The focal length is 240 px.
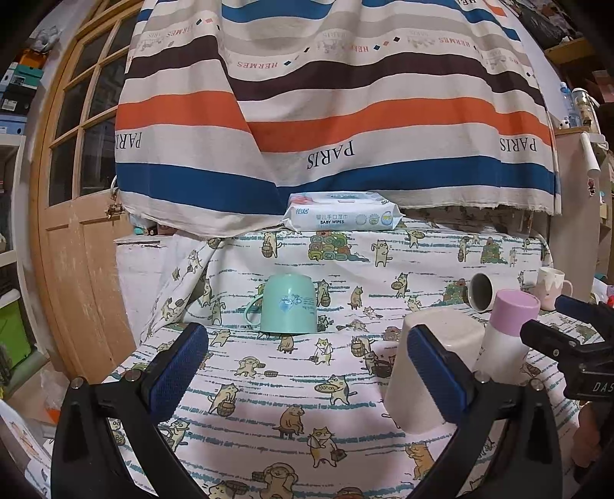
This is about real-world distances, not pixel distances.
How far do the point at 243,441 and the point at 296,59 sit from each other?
1.979ft

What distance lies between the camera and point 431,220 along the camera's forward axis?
1.683 feet

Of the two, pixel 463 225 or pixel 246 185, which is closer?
pixel 246 185

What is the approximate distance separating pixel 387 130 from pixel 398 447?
0.513 metres

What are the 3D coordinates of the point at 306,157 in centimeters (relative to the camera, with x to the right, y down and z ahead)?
(0.1, -20.2, 45.1)

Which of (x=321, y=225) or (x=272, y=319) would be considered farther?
(x=321, y=225)

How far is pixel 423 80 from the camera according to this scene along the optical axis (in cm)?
35.9

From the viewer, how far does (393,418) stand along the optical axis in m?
0.175

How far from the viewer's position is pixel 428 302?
43.9 centimetres

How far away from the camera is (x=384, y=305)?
0.433 meters

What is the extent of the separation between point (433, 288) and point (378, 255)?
0.500ft

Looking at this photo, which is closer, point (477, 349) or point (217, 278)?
point (477, 349)

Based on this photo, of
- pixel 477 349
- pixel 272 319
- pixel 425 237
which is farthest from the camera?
pixel 425 237

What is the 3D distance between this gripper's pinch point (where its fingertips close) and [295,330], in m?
0.207

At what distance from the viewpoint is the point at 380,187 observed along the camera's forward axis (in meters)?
0.472

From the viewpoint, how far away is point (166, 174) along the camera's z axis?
34.4cm

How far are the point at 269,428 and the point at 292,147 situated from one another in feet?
1.466

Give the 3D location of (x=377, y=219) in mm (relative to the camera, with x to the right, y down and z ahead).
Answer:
(127, -66, 400)

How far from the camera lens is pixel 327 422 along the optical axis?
18.3cm

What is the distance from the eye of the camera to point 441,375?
0.070 meters

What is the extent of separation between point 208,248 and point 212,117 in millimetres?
221

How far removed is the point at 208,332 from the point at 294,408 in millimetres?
206

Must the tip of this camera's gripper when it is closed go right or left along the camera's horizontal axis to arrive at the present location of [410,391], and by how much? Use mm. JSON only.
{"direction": "right", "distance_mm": 86}

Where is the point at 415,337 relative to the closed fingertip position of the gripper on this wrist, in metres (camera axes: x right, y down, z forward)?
(0.053, 0.005, -0.030)

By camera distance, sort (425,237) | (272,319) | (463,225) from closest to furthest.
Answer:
(272,319) < (425,237) < (463,225)

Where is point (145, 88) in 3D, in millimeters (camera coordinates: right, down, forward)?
(-338, -355, 312)

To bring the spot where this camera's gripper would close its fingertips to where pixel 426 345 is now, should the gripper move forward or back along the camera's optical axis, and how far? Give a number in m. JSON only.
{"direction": "back", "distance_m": 0.044}
